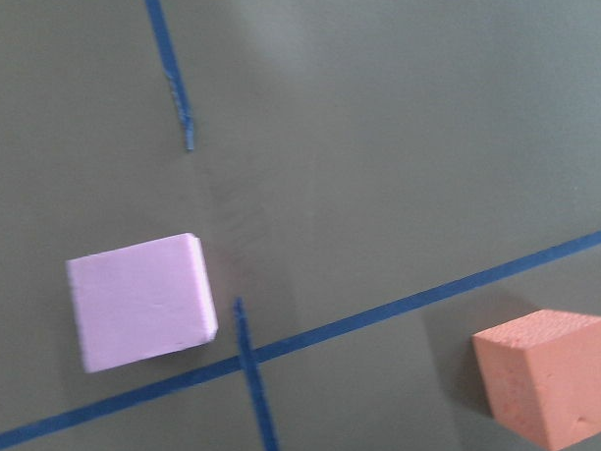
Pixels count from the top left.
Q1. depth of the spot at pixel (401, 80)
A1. 33.7 cm

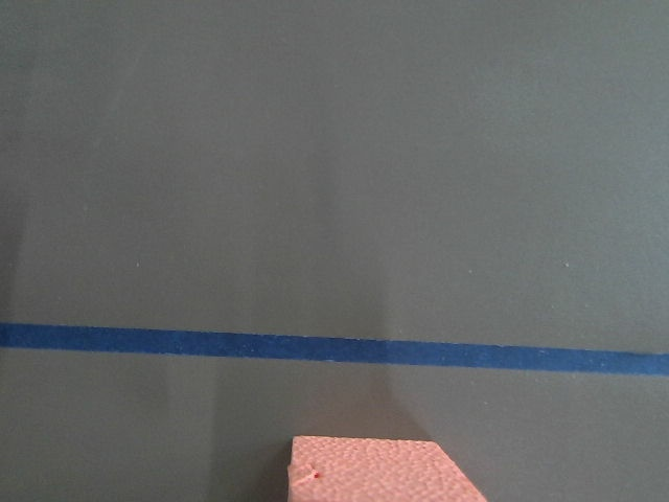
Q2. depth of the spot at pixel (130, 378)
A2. 19.6 cm

